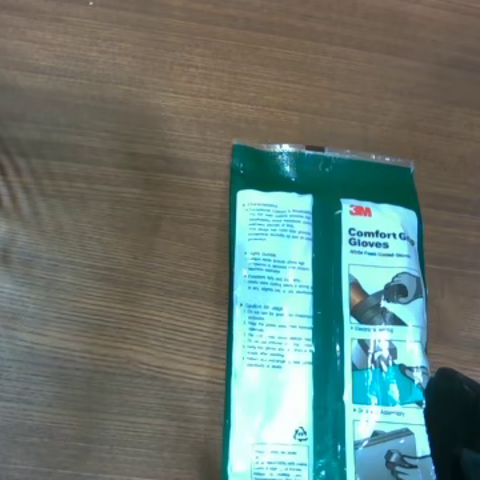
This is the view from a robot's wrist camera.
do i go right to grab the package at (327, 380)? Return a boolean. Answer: True
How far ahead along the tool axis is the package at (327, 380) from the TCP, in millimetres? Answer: Around 123 mm
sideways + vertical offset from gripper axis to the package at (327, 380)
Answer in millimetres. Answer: Right 73 mm, then down 115 mm
